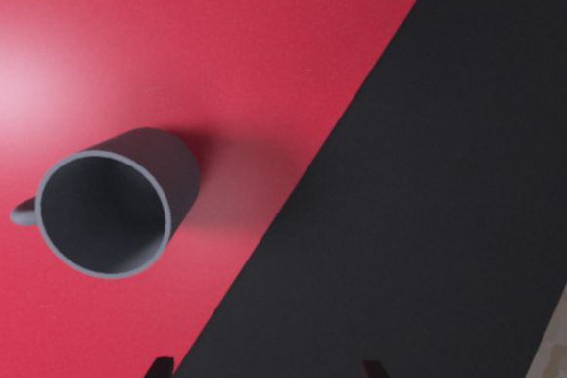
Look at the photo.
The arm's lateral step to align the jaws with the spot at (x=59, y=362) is 19.2cm to the left.
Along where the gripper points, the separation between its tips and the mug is 17.1cm.
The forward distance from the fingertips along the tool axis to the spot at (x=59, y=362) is 17.7cm.
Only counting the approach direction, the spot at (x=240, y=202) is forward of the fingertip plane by 17.2cm.
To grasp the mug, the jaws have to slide left.
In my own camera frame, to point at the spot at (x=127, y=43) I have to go up.
